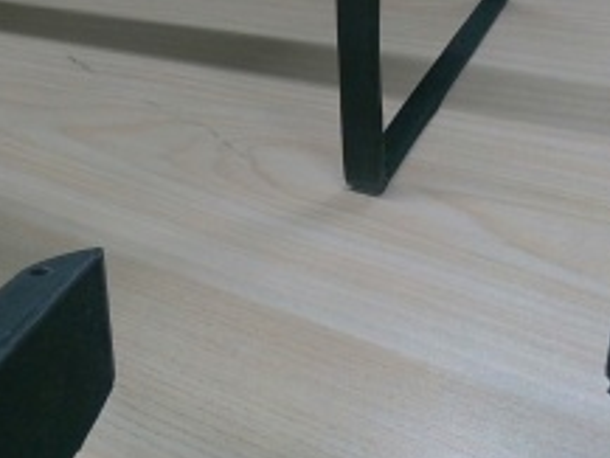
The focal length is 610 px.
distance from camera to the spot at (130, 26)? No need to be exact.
34 cm.
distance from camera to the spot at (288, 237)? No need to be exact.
19 cm.
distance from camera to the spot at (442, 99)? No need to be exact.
25 cm.
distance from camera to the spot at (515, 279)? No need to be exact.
17 cm.
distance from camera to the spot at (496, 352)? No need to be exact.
15 cm.
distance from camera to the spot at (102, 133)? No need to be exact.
25 cm.
